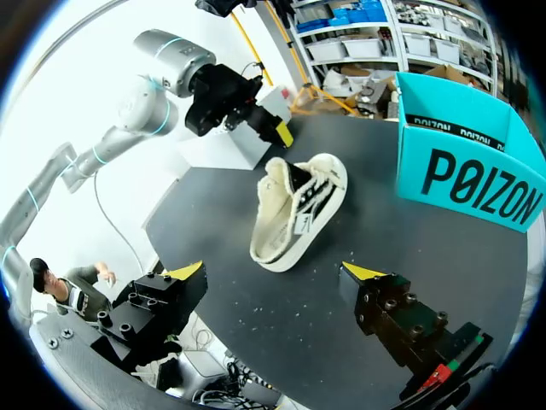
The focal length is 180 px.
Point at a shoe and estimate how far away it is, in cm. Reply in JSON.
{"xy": [300, 196], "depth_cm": 26.4}
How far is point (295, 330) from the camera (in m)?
0.230
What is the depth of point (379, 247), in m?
0.253
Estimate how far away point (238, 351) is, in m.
0.234
